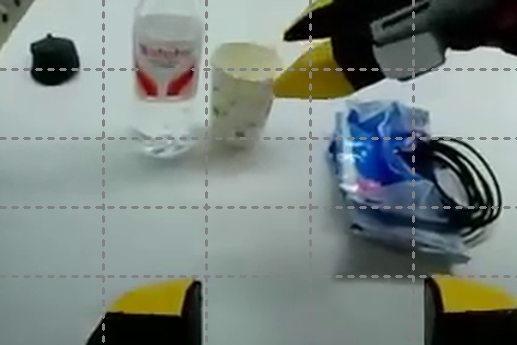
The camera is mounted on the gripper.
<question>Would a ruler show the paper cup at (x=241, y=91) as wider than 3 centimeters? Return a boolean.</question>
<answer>True</answer>
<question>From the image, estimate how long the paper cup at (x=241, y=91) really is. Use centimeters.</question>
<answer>10.0 centimeters</answer>
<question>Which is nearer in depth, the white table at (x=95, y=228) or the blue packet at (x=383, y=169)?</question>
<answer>The white table</answer>
